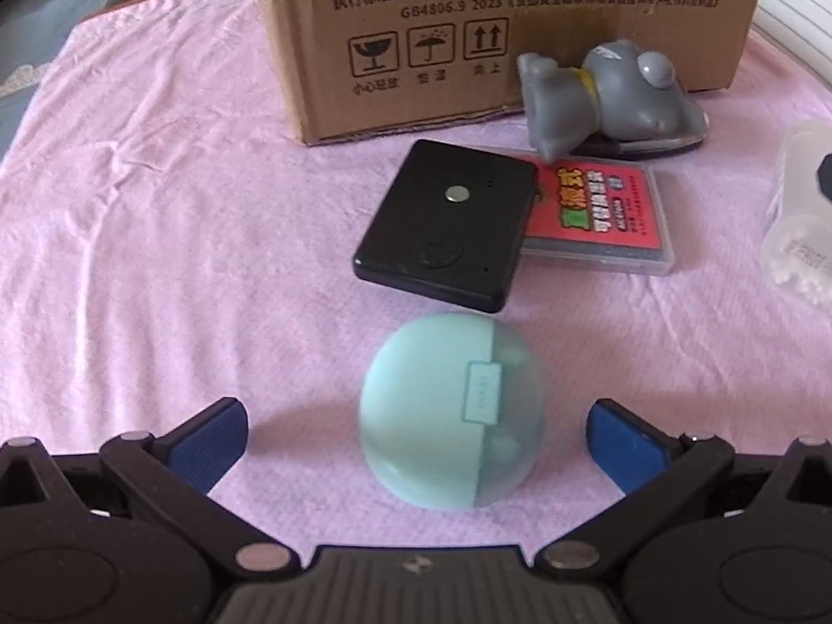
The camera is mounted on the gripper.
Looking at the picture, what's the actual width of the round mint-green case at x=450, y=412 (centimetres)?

5.0 centimetres

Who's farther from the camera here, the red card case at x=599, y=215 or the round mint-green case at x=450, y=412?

The red card case

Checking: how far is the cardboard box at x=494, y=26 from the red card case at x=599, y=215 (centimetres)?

9.0 centimetres

